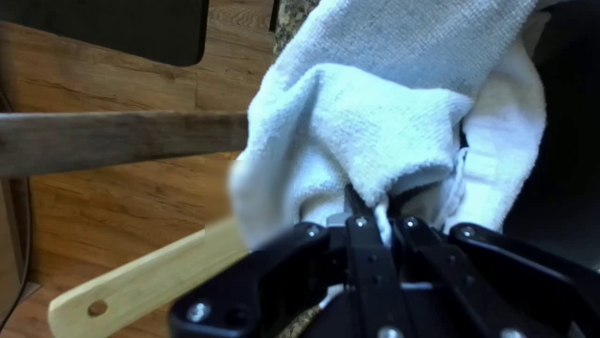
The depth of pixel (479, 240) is 0.11 metres.
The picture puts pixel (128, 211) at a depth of 1.55 metres.
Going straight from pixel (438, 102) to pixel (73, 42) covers 1.56 metres.
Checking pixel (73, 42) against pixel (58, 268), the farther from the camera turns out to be pixel (58, 268).
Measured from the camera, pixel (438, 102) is 0.14 metres away.
